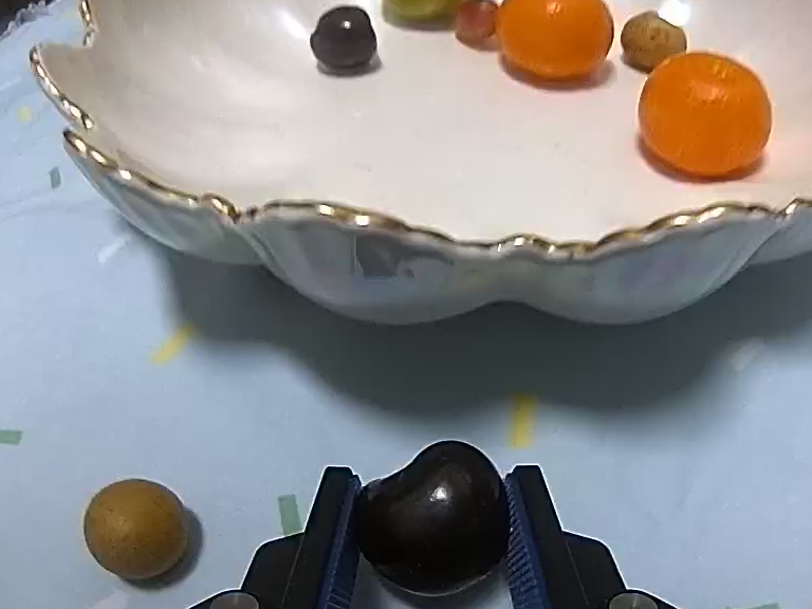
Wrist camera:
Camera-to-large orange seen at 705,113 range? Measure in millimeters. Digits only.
180

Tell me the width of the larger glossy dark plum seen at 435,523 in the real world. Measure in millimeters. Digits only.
28

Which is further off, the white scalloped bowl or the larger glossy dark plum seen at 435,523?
white scalloped bowl

